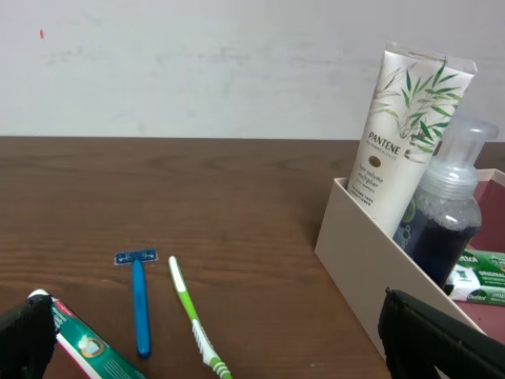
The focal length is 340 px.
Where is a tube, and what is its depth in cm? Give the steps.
Location: (424, 78)
Opposite edges: (358, 202), (435, 52)
Apparent size = √((435 - 358)² + (202 - 52)²) = 169 px
Real size ≈ 12.4 cm
Depth = focal length × real size / apparent size = 340 × 12.4 / 169 = 24.9 cm
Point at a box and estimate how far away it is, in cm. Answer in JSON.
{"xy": [368, 264], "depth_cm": 27.5}
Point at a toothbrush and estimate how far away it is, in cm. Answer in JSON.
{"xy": [211, 359], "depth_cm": 24.8}
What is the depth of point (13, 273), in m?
0.324
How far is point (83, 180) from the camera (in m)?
0.478
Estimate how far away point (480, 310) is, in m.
0.309
